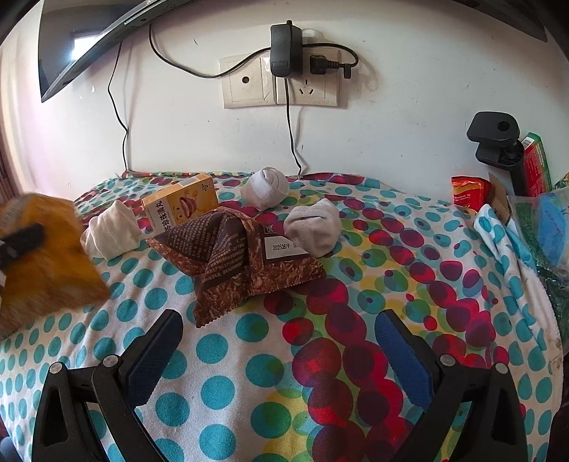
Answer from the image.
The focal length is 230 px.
Looking at the brown packet seen at (239, 260) and pixel (315, 301), the camera sits closer to the brown packet seen at (239, 260).
The brown packet seen at (239, 260) lies at a distance from pixel (176, 177) of about 33 cm.
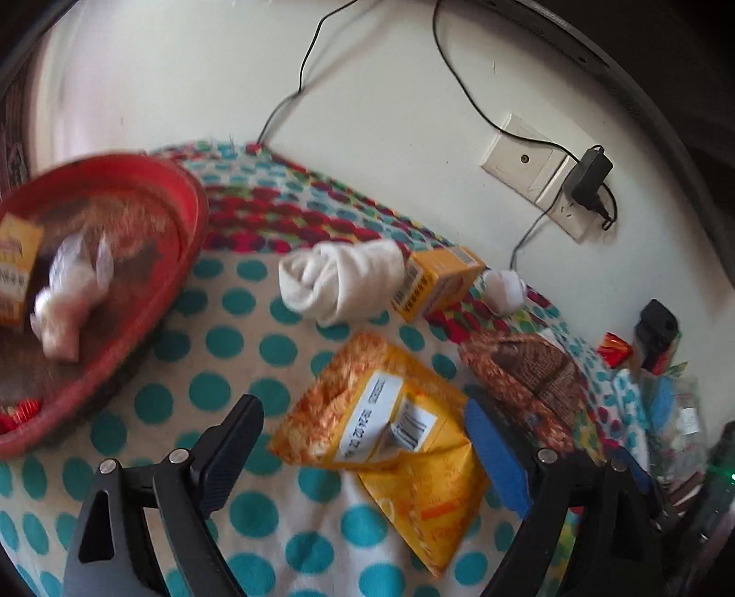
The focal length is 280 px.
Looking at the red basket seen at (183, 256) and the brown packet seen at (528, 372), the camera sits closer to the red basket.
The rolled white sock seen at (340, 280) lies at a distance from the yellow snack packet seen at (391, 436) of about 9 cm.
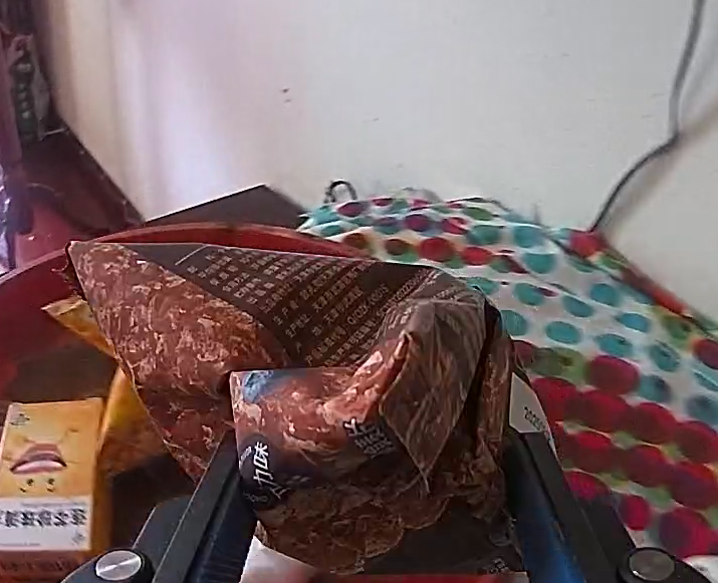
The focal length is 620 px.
Looking at pixel (448, 128) and the brown crinkled snack bag seen at (325, 370), the camera sits closer to the brown crinkled snack bag seen at (325, 370).
The brown crinkled snack bag seen at (325, 370) lies at a distance from pixel (696, 438) of about 29 cm.
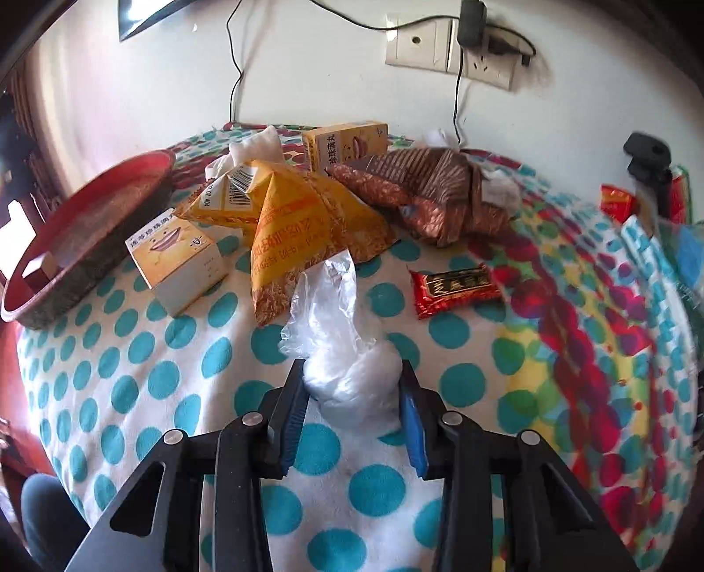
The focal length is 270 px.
Looking at pixel (340, 339) and pixel (294, 276), the camera sits closer to pixel (340, 339).
Pixel (294, 276) lies at a distance from pixel (496, 336) of about 12 cm.
